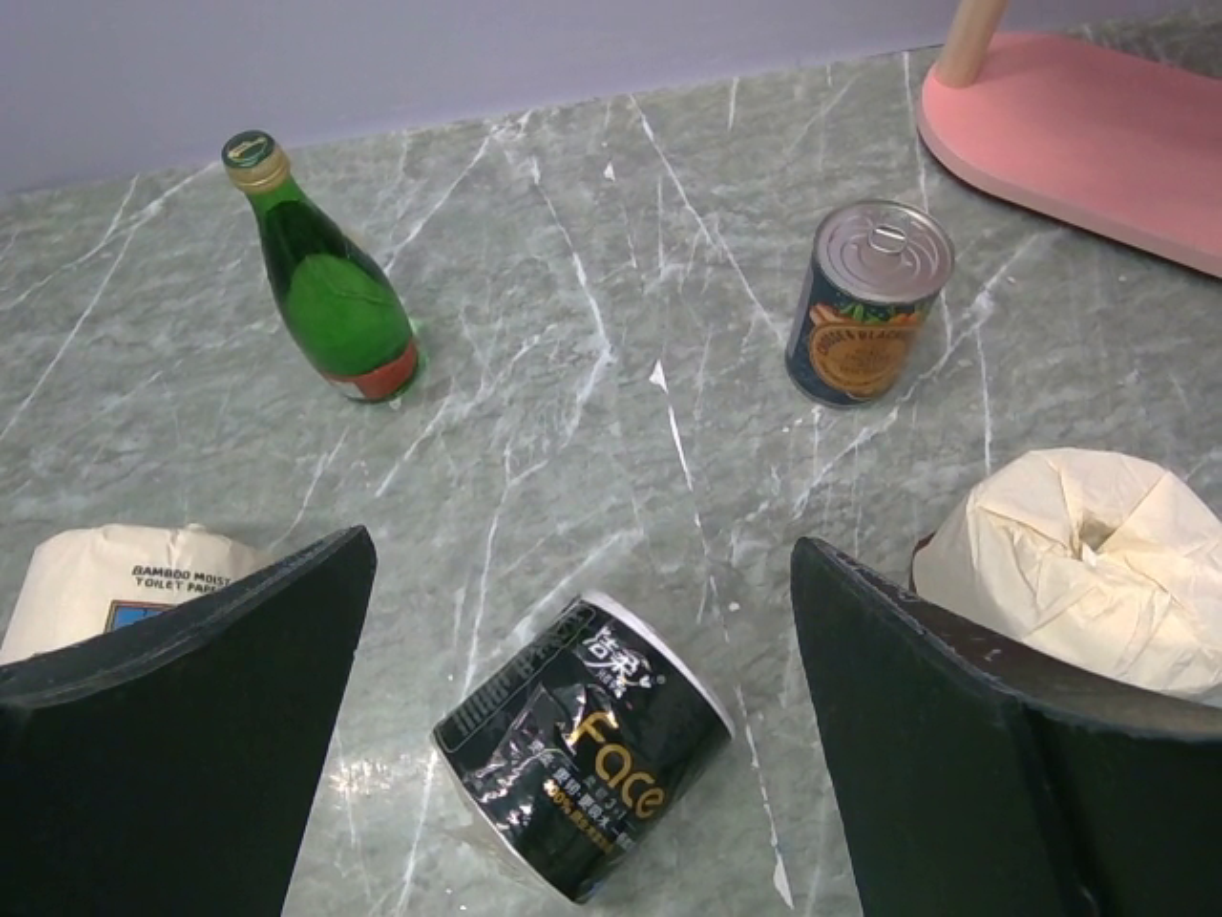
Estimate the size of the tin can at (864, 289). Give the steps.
Physical size ≈ 12.4 cm
Endpoints: (811, 397), (907, 206)
Apparent size = sqrt((907 - 811)^2 + (397 - 206)^2) = 214 px
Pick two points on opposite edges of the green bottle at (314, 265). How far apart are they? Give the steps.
Physical size ≈ 5.2 cm
Endpoints: (273, 292), (352, 242)
Apparent size = sqrt((352 - 273)^2 + (292 - 242)^2) = 93 px
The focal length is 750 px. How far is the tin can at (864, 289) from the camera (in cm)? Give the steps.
Depth = focal length * physical size / apparent size = 750 * 12.4 / 214 = 43.5 cm
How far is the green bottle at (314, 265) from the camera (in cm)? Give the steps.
Depth = focal length * physical size / apparent size = 750 * 5.2 / 93 = 41.9 cm
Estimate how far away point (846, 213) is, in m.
0.416
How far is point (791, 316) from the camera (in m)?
0.517
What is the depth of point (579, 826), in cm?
29.9
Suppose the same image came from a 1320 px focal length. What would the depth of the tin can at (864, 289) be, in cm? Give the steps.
Depth = focal length * physical size / apparent size = 1320 * 12.4 / 214 = 76.5 cm
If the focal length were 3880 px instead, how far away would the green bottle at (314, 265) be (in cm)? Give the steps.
Depth = focal length * physical size / apparent size = 3880 * 5.2 / 93 = 216.9 cm
